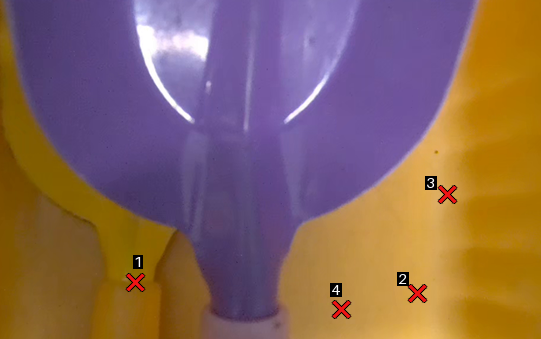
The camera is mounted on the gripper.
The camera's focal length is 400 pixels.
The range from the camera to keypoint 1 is 103mm.
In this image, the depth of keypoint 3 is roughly 138mm.
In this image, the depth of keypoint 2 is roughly 134mm.
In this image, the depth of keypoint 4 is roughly 127mm.
